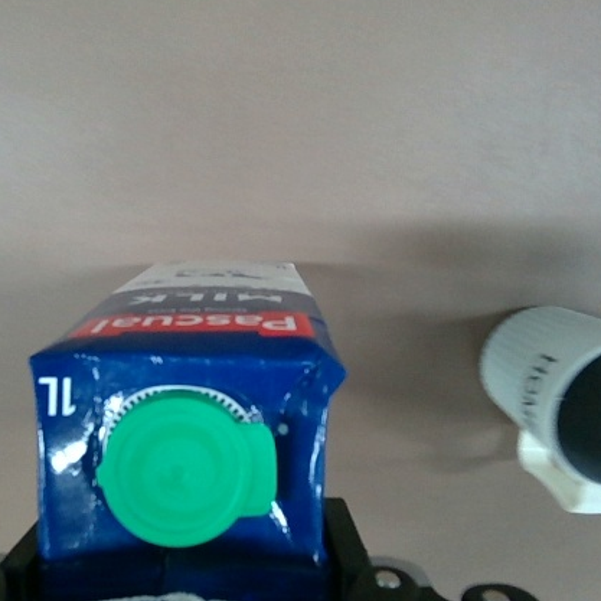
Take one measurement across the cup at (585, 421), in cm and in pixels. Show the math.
Actual size ≈ 11.0 cm
Opposite edges: (585, 314), (585, 512)
Size in the image = 512 - 314 = 198 px
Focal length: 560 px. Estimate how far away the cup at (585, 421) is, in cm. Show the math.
Depth = focal length * actual size / size in the image = 560 * 11.0 / 198 = 31.1 cm
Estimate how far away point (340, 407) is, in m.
0.380
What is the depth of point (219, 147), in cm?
34.6
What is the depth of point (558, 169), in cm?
33.9
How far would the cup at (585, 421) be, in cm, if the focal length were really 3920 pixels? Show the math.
Depth = focal length * actual size / size in the image = 3920 * 11.0 / 198 = 217.8 cm
